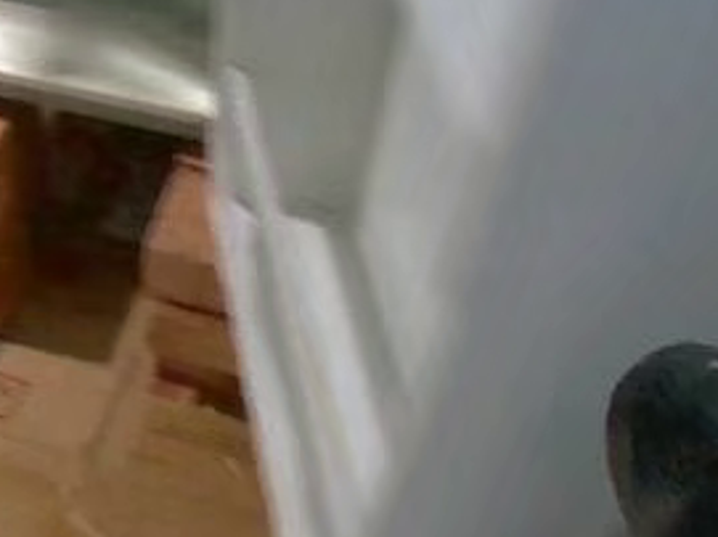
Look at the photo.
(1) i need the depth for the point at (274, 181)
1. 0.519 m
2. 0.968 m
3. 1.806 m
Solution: 1. 0.519 m
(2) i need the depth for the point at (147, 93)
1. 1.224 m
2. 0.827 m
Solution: 2. 0.827 m
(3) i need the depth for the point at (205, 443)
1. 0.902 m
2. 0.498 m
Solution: 1. 0.902 m
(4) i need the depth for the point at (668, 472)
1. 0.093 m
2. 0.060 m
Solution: 1. 0.093 m
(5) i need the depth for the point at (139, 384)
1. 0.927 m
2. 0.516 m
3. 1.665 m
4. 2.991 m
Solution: 1. 0.927 m
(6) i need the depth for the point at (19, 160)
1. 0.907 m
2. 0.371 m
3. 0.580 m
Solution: 1. 0.907 m
